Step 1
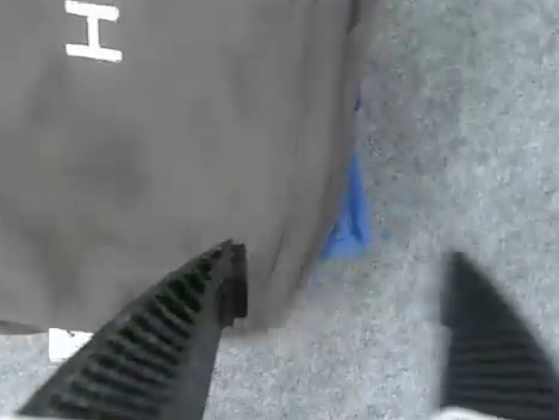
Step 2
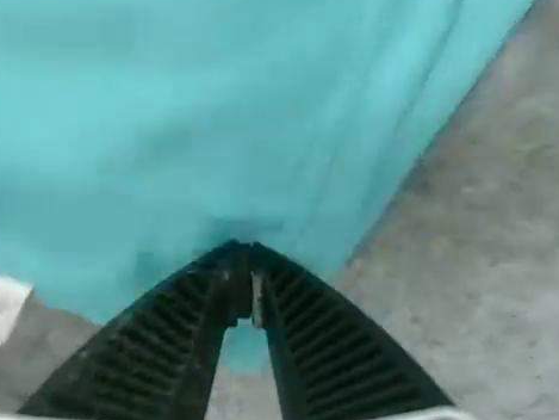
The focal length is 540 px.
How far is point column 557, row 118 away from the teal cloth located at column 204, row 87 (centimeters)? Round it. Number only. 8
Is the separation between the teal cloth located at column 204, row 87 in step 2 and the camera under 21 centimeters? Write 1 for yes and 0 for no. 1
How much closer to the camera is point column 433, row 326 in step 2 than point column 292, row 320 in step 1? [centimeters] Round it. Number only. 11
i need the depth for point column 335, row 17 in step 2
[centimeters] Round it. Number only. 11
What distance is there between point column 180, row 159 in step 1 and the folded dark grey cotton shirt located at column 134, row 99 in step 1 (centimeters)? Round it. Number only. 3
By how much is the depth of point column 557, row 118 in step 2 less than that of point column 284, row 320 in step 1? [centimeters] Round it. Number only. 14
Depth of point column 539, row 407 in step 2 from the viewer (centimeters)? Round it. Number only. 17
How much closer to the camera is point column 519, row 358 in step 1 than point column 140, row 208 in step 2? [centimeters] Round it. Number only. 4
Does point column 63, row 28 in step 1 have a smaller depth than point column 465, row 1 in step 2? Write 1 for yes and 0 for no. 0
